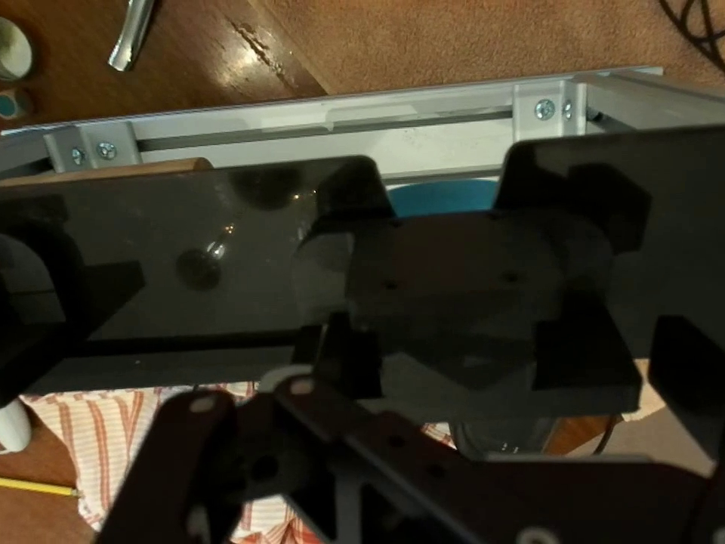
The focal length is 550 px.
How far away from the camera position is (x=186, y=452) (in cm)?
9.5

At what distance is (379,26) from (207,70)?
138mm

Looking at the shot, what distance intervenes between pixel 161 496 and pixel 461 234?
11.2cm

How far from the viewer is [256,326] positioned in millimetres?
205

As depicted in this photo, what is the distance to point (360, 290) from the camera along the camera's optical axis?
0.150 m

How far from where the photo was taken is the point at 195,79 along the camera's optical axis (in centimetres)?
44.0

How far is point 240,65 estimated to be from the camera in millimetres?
432

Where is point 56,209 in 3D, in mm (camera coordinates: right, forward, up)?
(-103, 194, 21)

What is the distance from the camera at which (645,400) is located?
20.16 inches

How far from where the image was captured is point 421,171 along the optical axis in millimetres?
411

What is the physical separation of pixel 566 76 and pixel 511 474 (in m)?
0.346

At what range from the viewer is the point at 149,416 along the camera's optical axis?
21.16 inches

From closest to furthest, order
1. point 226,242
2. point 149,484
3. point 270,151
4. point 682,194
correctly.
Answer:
point 149,484, point 682,194, point 226,242, point 270,151

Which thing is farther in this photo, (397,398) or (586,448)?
(586,448)

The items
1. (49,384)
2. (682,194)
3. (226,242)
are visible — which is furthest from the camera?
(49,384)

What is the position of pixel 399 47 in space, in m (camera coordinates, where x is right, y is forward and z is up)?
(0.028, 0.411, 0.166)

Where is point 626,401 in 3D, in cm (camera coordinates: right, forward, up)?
(7.1, 14.6, -3.5)

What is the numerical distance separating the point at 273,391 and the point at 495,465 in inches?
1.85

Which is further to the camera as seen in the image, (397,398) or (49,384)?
(49,384)

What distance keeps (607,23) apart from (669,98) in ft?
0.624

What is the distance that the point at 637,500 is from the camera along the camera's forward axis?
0.084 m

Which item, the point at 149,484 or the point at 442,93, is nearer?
the point at 149,484

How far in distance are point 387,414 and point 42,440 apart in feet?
2.011
